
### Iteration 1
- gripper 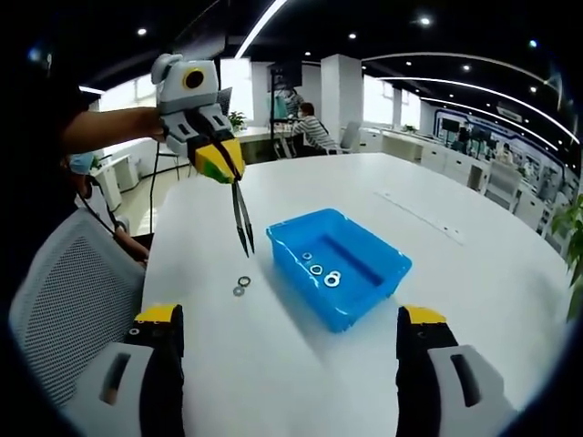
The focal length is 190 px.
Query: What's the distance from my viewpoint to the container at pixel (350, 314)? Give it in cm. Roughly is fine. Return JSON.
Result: {"answer_cm": 15}
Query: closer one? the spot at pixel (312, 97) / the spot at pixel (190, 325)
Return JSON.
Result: {"answer": "spot at pixel (190, 325)"}
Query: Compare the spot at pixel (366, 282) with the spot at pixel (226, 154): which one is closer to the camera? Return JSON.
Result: {"answer": "spot at pixel (226, 154)"}

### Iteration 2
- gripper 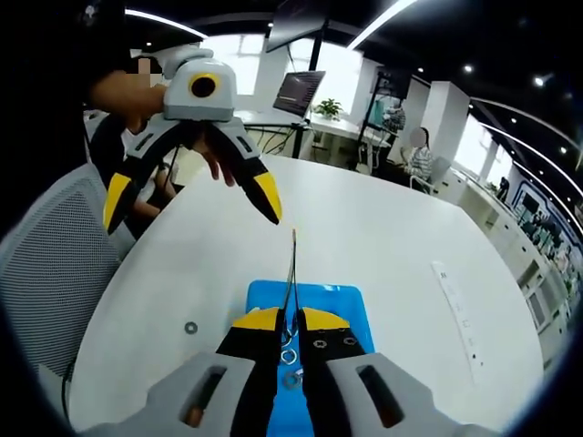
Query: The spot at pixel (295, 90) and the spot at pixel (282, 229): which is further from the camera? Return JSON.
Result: {"answer": "spot at pixel (295, 90)"}
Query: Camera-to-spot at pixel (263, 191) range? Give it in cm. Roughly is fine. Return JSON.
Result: {"answer_cm": 17}
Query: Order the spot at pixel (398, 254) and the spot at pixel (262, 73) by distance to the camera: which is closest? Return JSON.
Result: {"answer": "spot at pixel (398, 254)"}
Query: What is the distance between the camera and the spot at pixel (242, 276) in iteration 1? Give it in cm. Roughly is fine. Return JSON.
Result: {"answer_cm": 26}
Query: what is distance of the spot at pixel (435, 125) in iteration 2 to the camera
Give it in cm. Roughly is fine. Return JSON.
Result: {"answer_cm": 272}
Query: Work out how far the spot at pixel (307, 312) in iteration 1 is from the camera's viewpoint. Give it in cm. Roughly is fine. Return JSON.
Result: {"answer_cm": 21}
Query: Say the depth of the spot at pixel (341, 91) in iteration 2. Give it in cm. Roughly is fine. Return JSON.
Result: {"answer_cm": 323}
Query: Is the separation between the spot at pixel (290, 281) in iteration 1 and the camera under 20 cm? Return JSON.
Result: {"answer": false}
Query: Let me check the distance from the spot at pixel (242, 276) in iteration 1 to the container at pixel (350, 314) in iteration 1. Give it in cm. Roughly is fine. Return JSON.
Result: {"answer_cm": 16}
